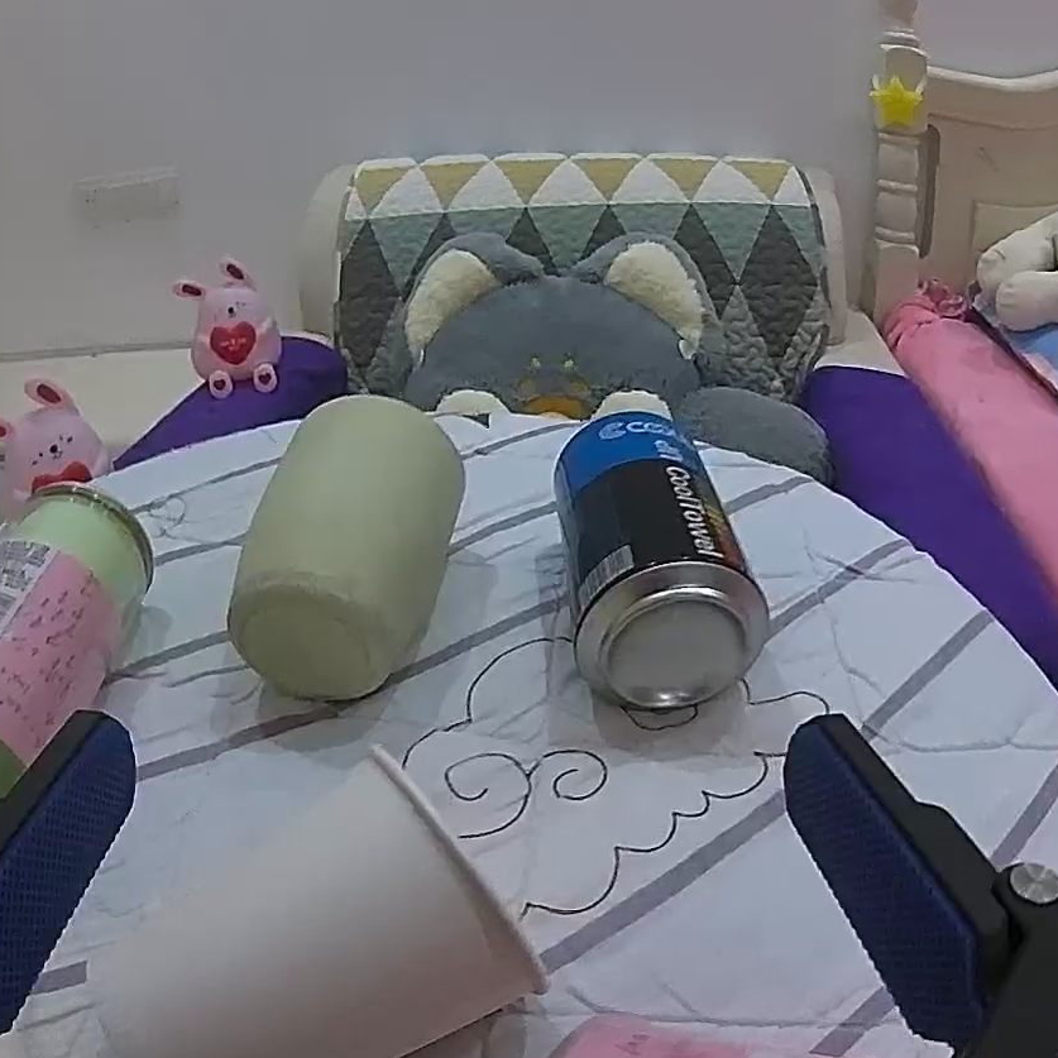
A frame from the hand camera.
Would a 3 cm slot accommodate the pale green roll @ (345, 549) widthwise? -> no
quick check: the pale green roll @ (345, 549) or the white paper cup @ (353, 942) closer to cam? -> the white paper cup
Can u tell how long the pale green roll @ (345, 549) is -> approximately 11.8 cm
